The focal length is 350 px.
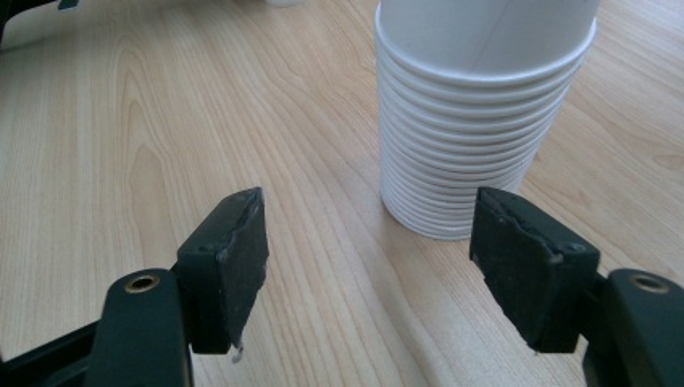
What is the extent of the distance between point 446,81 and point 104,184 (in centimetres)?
23.6

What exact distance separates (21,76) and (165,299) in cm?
40.4

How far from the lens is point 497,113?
0.377 ft

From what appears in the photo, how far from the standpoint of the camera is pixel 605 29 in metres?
0.271

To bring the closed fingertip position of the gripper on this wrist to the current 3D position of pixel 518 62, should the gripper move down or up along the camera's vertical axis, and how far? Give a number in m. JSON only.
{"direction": "up", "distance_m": 0.045}

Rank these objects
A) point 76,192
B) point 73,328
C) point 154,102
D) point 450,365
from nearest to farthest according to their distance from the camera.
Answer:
point 450,365 → point 73,328 → point 76,192 → point 154,102

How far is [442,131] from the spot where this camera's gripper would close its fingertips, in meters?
0.042

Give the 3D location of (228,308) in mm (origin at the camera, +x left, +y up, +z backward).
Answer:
(22, -23, -70)

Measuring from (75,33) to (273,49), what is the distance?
9.23 inches

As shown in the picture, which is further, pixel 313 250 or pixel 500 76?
pixel 313 250

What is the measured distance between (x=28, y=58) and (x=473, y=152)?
1.444 ft

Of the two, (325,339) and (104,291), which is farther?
(104,291)

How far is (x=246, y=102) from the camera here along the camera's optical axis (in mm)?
271

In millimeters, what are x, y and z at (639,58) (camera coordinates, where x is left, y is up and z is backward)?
(-213, 96, -248)

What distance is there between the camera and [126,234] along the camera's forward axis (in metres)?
0.212

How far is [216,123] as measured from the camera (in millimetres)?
261

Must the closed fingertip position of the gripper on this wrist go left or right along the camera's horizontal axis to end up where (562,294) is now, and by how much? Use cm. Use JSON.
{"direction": "right", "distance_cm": 3.4}

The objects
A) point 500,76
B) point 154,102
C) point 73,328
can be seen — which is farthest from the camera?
point 154,102

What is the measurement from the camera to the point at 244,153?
23.9 cm

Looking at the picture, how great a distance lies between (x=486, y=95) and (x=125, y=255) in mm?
207

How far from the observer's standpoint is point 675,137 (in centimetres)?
20.6

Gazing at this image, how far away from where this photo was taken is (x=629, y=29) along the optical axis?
268 mm

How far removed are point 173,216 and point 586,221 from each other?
234mm

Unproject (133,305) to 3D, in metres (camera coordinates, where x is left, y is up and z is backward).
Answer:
(0.036, -0.020, -0.061)

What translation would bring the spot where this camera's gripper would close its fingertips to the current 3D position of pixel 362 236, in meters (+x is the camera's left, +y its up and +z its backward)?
(-0.003, -0.017, -0.081)

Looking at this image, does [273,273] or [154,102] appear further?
[154,102]

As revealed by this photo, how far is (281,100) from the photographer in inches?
10.50
